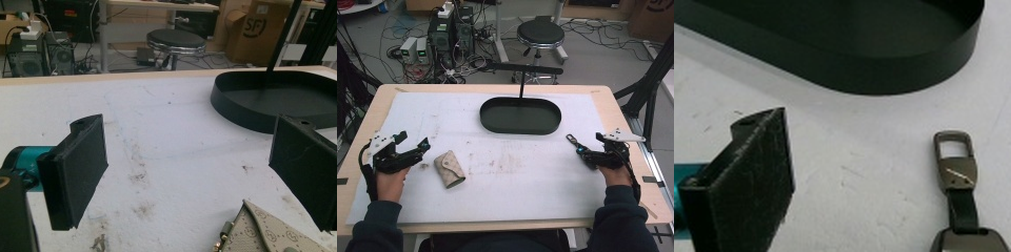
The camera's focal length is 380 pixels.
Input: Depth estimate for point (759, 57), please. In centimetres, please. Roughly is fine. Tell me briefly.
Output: Measured from the camera, point (759, 57) is 27 cm away.
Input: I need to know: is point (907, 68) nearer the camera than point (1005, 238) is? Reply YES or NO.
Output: NO
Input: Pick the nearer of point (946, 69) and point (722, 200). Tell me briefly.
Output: For point (946, 69) versus point (722, 200), closer to the camera is point (722, 200).
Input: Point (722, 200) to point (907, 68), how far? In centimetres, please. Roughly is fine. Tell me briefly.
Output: From point (722, 200) to point (907, 68) it is 17 cm.
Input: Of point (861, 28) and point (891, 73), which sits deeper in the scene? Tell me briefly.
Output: Depth comparison of point (861, 28) and point (891, 73): the farther is point (861, 28).
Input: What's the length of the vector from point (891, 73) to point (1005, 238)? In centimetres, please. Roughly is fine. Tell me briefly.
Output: The actual distance between point (891, 73) and point (1005, 238) is close to 11 cm.
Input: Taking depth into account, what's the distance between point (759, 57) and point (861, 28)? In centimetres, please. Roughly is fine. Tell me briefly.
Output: The vector from point (759, 57) to point (861, 28) has a length of 8 cm.
